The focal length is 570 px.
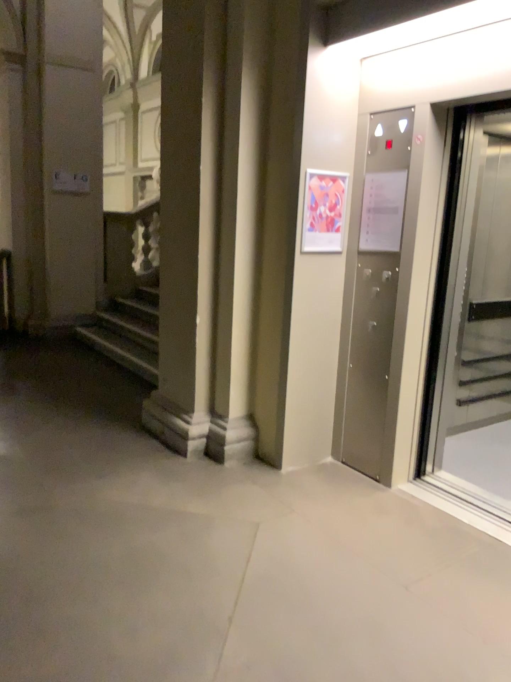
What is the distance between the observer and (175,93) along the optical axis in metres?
3.48

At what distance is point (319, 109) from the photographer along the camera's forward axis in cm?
317

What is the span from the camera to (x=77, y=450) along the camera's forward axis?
3.62 meters

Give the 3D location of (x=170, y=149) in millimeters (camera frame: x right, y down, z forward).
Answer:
(-520, -1138, 3518)

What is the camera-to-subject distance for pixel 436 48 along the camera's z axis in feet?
9.17

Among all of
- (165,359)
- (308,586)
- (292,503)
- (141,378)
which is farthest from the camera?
(141,378)

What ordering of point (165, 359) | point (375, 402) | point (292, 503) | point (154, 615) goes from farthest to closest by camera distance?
point (165, 359) → point (375, 402) → point (292, 503) → point (154, 615)

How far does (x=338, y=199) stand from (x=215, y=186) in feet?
2.42

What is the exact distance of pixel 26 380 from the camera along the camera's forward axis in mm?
4914

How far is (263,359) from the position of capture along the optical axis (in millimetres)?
3545

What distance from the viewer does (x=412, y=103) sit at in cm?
296

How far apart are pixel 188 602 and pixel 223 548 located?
403mm

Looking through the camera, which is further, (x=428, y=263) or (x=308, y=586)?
(x=428, y=263)

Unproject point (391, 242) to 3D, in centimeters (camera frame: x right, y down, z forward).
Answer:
(76, -51, 316)

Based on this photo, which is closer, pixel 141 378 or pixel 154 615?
pixel 154 615

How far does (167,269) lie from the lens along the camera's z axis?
12.1 ft

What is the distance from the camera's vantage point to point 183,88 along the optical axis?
3.45 meters

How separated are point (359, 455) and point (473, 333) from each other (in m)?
1.31

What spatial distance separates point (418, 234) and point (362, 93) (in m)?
0.88

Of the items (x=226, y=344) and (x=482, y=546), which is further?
(x=226, y=344)

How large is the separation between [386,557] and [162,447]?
167cm

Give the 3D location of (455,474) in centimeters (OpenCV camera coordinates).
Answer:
(127, 89, 360)

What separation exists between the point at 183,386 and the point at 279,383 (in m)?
0.67
